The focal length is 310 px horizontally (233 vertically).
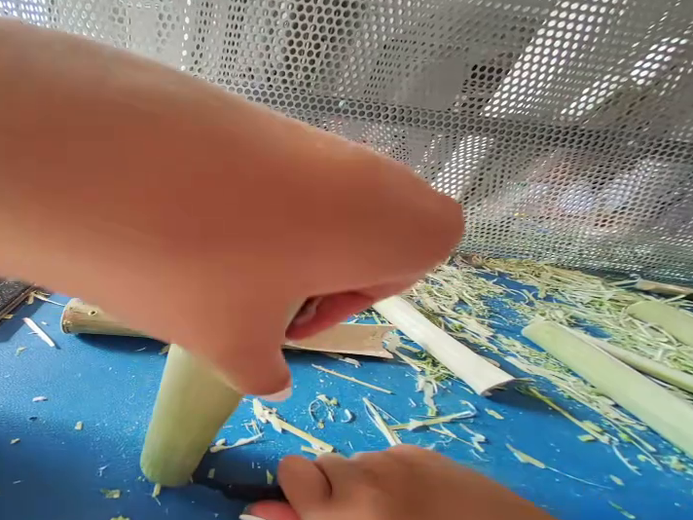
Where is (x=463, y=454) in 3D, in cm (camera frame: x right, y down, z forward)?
(7.4, 17.0, 23.6)

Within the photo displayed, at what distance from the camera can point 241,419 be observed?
0.18 metres

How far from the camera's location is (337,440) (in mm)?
200

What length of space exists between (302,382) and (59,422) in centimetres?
17.3

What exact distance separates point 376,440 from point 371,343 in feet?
0.38

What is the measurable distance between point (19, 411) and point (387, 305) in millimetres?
355

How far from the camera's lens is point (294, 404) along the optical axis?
8.40 inches

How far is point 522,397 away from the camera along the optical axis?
0.33 meters

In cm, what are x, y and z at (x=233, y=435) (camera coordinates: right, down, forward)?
(-6.2, 14.3, 16.8)

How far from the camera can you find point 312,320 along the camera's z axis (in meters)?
0.10

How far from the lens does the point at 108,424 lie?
0.446 feet

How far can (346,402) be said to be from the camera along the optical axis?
0.775 feet

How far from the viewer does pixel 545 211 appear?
0.76 metres

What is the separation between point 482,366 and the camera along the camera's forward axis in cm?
30.8

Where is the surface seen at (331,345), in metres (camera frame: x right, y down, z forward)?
(-0.011, 0.103, 0.294)
